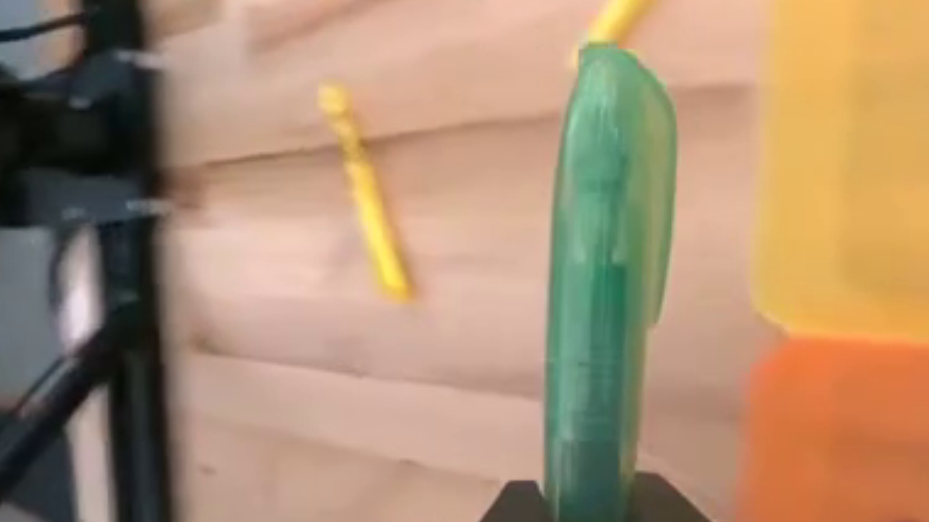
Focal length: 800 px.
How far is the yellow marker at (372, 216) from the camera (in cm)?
48.1
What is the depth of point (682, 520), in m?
0.089
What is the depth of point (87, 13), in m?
0.613
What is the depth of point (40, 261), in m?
0.742
